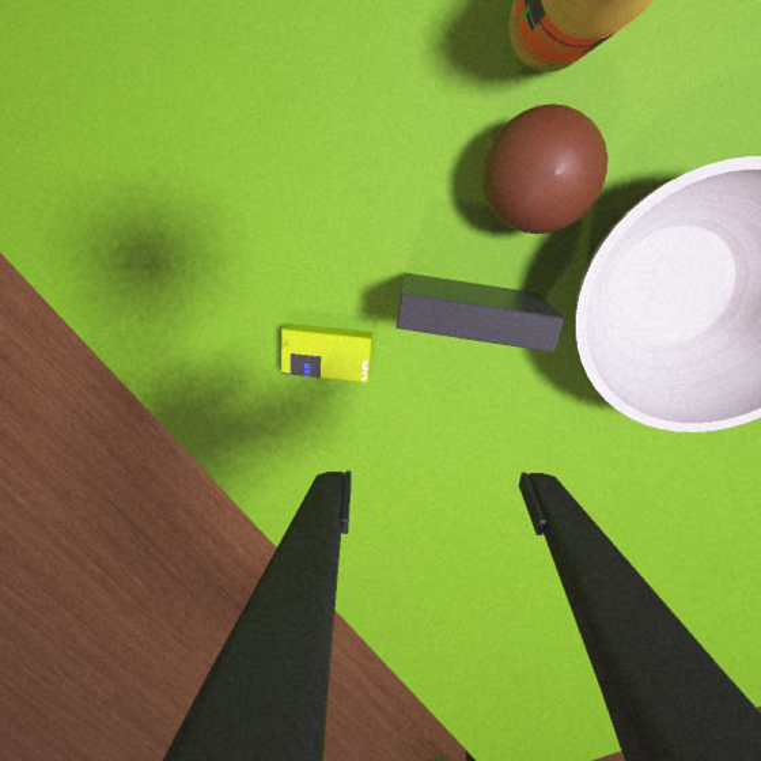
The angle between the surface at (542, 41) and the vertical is 0 degrees.
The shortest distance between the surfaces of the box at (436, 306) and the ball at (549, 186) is 3 centimetres.
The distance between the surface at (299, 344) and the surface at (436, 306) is 9 centimetres.
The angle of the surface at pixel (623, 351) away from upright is 38 degrees.
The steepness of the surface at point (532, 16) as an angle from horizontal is 90 degrees.
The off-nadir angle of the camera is 23 degrees.
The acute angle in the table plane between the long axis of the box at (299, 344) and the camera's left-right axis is 5 degrees.
